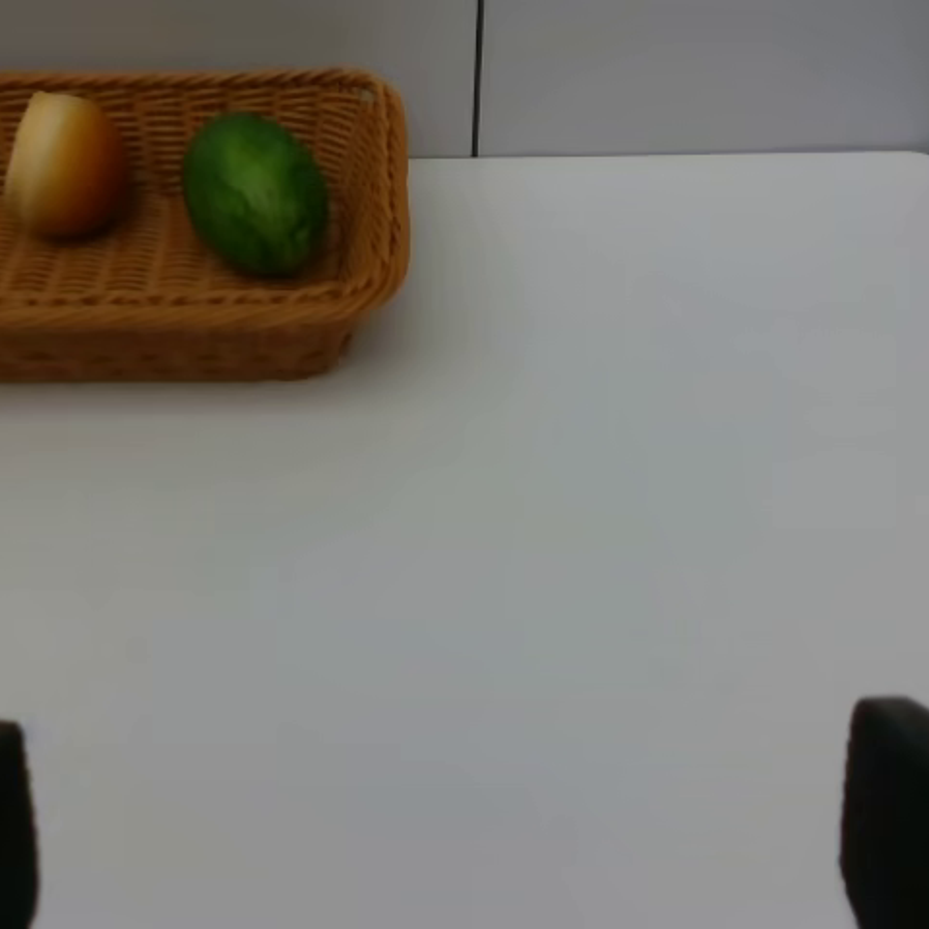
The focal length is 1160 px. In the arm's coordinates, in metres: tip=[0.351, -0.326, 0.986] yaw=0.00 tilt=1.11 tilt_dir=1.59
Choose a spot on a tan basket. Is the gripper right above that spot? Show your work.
Tan basket: pixel (72, 329)
Where the gripper would land: below the picture
Offset right in the picture ≈ -0.147 m
Offset up in the picture ≈ 0.311 m
Picture right, in the arm's axes = (cos(yaw), sin(yaw)) = (cos(0.00), sin(0.00)) = (1.000, 0.000)
Picture up, in the arm's axes = (-sin(yaw), cos(yaw)) = (0.000, 1.000)
Move = offset right × picture right + offset up × picture up = -0.147 × (1.000, 0.000) + 0.311 × (0.000, 1.000) = (-0.147, 0.311) m
Goal = tip + move = (0.351, -0.326) + (-0.147, 0.311) = (0.204, -0.015) m
Length of the move = √((-0.147)² + 0.311²) = 0.344 m
Lined up (within 0.02 m)? 0.344 ≥ 0.02, so no
